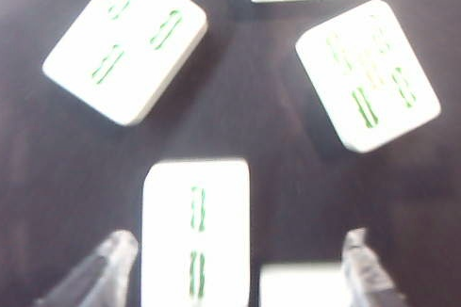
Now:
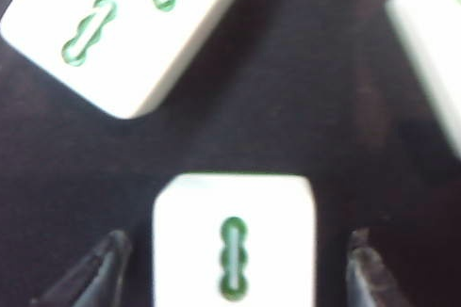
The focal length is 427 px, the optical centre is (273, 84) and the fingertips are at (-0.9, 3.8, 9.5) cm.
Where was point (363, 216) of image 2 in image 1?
[284, 189]
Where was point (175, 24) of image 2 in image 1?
[161, 61]
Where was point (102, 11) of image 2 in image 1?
[115, 55]
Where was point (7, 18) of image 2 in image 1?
[49, 59]
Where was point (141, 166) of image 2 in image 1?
[132, 161]
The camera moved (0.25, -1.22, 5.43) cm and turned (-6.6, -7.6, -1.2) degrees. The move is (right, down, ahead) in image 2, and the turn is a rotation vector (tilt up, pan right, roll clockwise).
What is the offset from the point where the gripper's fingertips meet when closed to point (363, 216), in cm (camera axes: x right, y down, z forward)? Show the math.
In image 1: (284, 189)
Lens distortion: small
Corrected for the turn = (284, 189) rotated by (6.6, 7.6, 1.2) degrees = (339, 140)
Disparity in y = 140 − 216 = -76 px
Pixels from centre = 140 − 84 = 56 px
Depth = (focal length × move down − pixels from centre × move ahead) ÷ disparity = (427 × (-1.22) − 56 × 5.43) ÷ (-76) = (-520.94 − 304.08) ÷ (-76) = -825.02 ÷ (-76) = 10.9 cm
Right of the camera = (x − centre x) × depth ÷ focal length = (363 − 273) × 10.9 ÷ 427 = 2.3 cm
Down from the camera = (y − centre y) × depth ÷ focal length = (216 − 84) × 10.9 ÷ 427 = 3.4 cm
From the fingertips = (right, down, depth) − fingertips = (2.3, 3.4, 10.9) − (-0.9, 3.8, 9.5) = (3.2, -0.4, 1.4) cm
Between the fingers? maybe
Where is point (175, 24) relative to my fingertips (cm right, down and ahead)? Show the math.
In image 1: (161, 61)
Lens distortion: small
Corrected for the turn = (161, 61) rotated by (6.6, 7.6, 1.2) degrees = (220, 11)
Disparity in x = 220 − 175 = 45 px
Pixels from centre = 220 − 273 = -53 px
Depth = (focal length × move right − pixels from centre × move ahead) ÷ disparity = (427 × 0.25 − (-53) × 5.43) ÷ 45 = (106.75 − (-287.79)) ÷ 45 = 394.54 ÷ 45 = 8.8 cm
Right of the camera = (x − centre x) × depth ÷ focal length = (175 − 273) × 8.8 ÷ 427 = -2.0 cm
Down from the camera = (y − centre y) × depth ÷ focal length = (24 − 84) × 8.8 ÷ 427 = -1.2 cm
From the fingertips = (right, down, depth) − fingertips = (-2.0, -1.2, 8.8) − (-0.9, 3.8, 9.5) = (-1.1, -5.0, -0.7) cm
Between the fingers? no
